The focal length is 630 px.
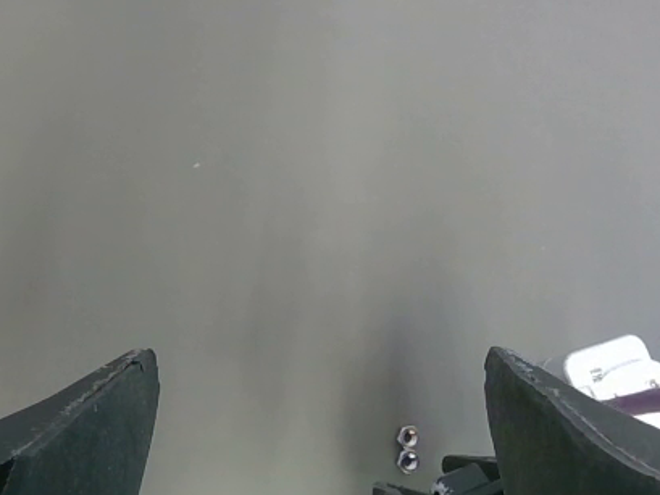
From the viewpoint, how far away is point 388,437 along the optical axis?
0.382 m

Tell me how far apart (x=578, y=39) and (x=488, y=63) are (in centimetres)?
9.2

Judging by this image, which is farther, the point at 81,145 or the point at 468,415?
the point at 468,415

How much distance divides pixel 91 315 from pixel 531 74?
35.5cm

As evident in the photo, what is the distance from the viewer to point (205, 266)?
36.5 cm

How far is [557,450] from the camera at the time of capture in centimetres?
10.1

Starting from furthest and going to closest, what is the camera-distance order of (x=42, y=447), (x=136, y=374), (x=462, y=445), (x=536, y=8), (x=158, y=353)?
(x=536, y=8)
(x=462, y=445)
(x=158, y=353)
(x=136, y=374)
(x=42, y=447)

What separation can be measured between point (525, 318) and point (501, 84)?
17.1cm

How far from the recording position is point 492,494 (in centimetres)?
25.0

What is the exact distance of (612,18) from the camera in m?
0.522

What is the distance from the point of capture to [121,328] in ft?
1.121

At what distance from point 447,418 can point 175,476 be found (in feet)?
0.566

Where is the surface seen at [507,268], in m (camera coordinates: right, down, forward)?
(0.122, 0.015, 0.437)

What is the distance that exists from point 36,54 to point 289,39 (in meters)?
0.154

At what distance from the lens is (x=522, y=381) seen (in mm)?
121

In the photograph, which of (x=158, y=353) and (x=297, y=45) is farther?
(x=297, y=45)

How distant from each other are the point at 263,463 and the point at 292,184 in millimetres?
168

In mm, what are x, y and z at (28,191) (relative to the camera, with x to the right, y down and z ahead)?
(-164, -31, 340)

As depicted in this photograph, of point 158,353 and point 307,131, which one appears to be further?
point 307,131

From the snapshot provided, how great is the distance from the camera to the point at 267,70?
405mm

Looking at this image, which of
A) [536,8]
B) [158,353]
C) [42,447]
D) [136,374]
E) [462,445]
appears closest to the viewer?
[42,447]

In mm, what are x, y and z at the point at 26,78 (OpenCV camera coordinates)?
(-170, -95, 353)

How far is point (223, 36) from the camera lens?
40.0 cm
